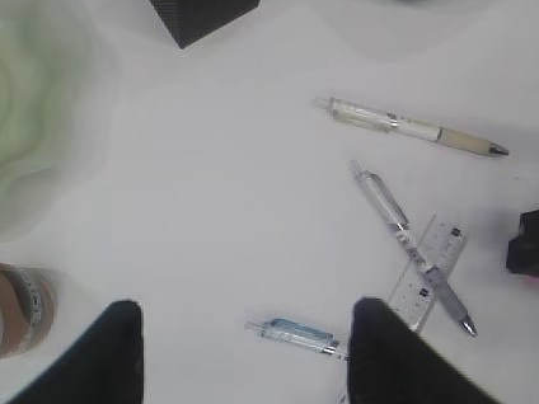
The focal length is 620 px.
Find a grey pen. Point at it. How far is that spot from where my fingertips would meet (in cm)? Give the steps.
Where the fingertips would meet: pixel (246, 344), depth: about 12.0 cm
Grey pen: pixel (370, 182), depth: about 45.2 cm
Ahead = object depth - fingertip depth = 45.2 - 12.0 = 33.2 cm
Right of the fingertips: about 9.6 cm
Down from the fingertips: about -3.0 cm
Distance = sqrt(ahead^2 + right^2 + down^2) = sqrt(33.2^2 + 9.6^2 + (-3.0)^2) = 34.7 cm
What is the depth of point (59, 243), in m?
0.440
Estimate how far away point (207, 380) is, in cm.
42.7
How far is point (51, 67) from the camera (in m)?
0.442
